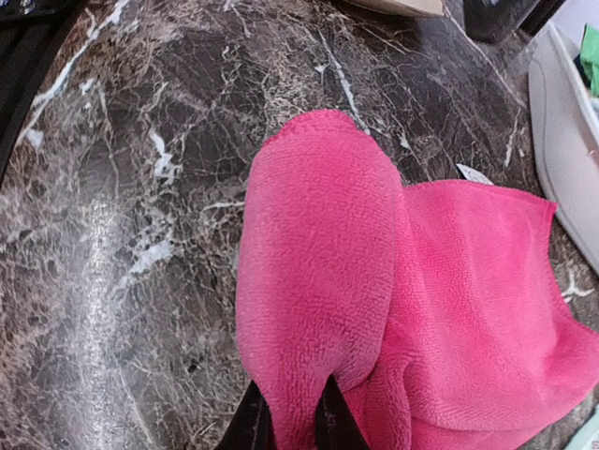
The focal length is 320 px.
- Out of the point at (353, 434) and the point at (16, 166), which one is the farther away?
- The point at (16, 166)
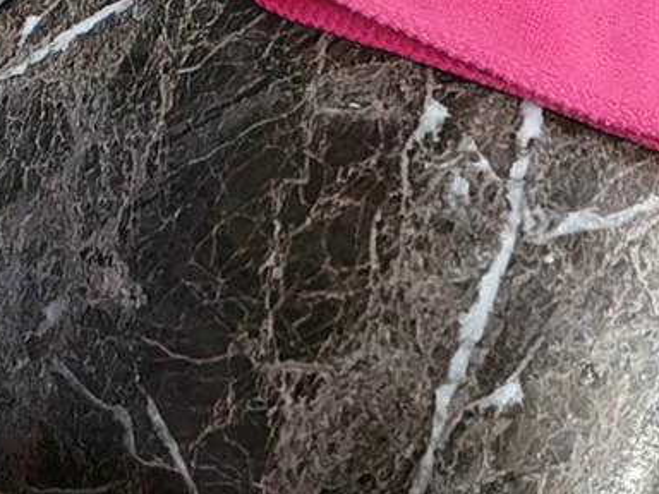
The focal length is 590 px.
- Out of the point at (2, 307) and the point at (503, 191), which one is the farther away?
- The point at (2, 307)
